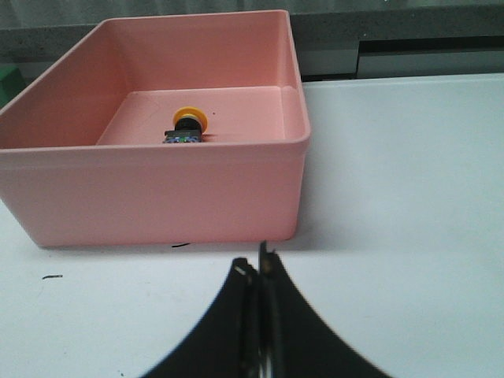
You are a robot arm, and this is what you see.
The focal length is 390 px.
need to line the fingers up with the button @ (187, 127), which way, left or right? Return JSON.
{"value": "left"}
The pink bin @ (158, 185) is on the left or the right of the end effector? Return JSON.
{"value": "left"}
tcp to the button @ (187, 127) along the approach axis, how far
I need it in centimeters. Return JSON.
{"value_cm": 30.5}
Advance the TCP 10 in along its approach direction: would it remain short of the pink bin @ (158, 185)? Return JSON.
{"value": false}
